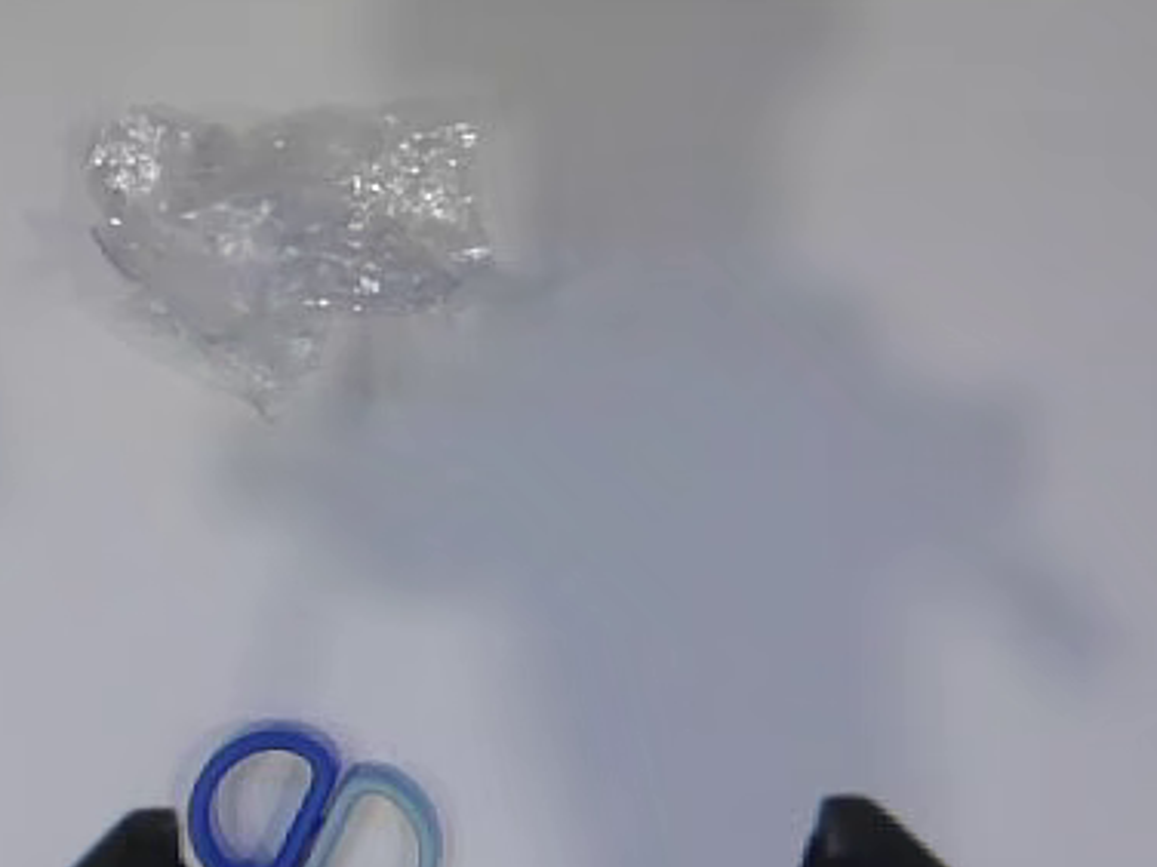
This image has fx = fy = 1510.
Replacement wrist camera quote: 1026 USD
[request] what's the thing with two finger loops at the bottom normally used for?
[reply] cutting things like paper
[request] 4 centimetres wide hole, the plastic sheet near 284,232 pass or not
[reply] no
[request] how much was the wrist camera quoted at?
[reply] 1026 USD
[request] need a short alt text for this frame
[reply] Crumpled clear plastic and a pair of scissors on a pale surface, seen from a gripper camera.
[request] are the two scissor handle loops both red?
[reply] No, one loop is dark blue and the other is light blue.
